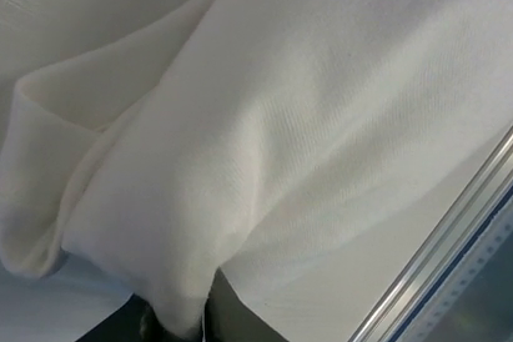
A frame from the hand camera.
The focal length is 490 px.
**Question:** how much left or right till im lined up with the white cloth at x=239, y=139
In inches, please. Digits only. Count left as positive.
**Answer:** -0.6

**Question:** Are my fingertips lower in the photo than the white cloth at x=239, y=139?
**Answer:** yes

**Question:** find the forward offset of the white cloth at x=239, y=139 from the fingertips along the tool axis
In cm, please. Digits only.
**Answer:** 1.3

